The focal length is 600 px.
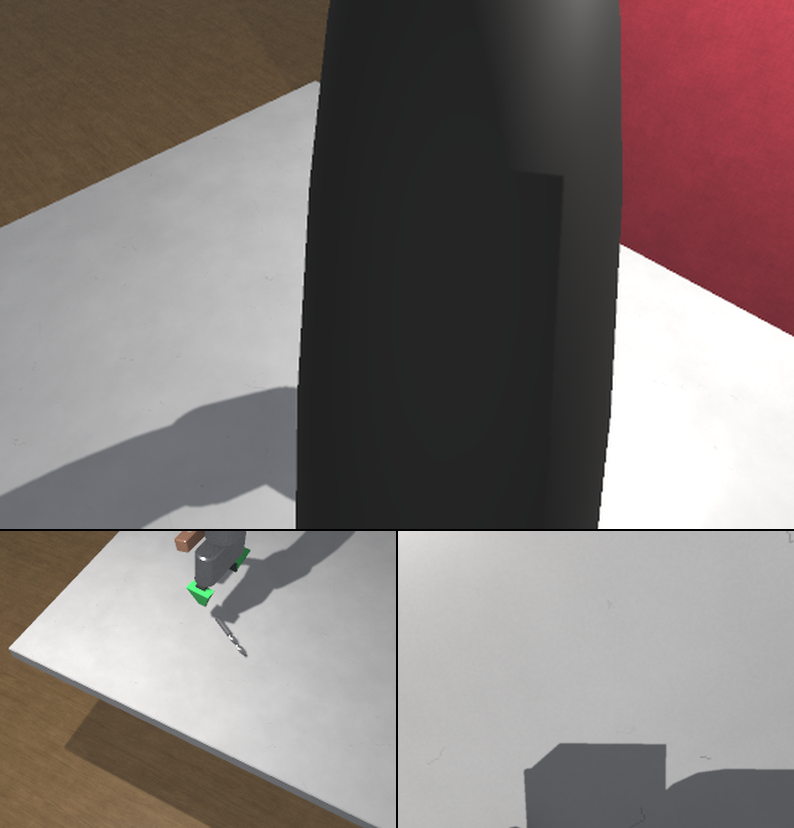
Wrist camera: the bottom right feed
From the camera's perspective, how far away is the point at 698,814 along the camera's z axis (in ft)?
0.462

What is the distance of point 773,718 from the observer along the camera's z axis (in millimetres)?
133

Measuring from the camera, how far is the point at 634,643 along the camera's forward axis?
131 millimetres

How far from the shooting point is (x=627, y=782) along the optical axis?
5.51 inches

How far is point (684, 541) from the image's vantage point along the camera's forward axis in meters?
0.123

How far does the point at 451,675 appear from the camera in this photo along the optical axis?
0.136 m

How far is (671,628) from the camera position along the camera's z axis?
0.129 meters

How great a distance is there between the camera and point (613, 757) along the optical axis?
0.139m

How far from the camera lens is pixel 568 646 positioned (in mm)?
132
